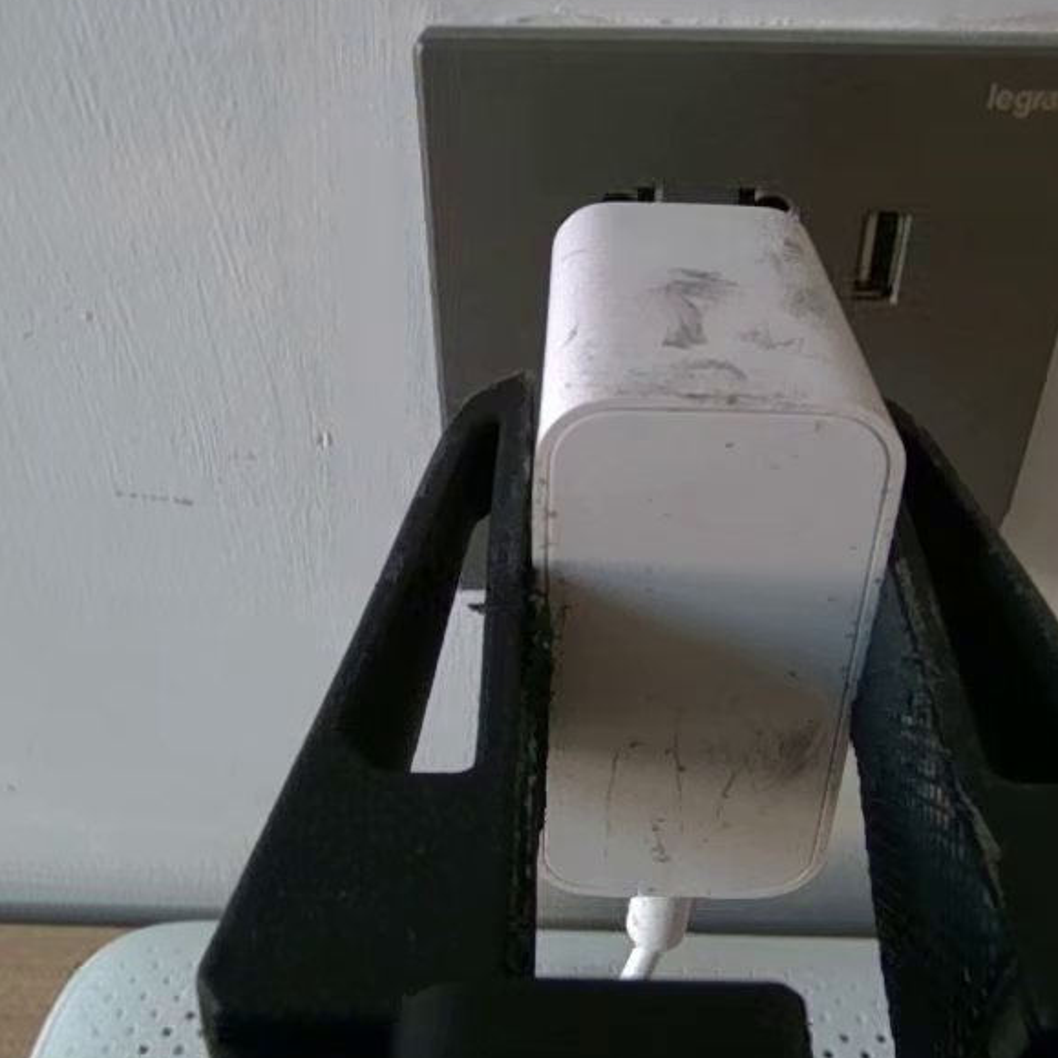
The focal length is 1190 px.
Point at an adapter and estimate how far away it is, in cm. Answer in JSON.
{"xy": [713, 563], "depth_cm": 9.5}
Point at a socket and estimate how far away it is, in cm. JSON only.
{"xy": [982, 273], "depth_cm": 16.1}
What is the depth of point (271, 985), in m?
0.062
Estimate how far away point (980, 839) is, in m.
0.071
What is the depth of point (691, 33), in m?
0.147
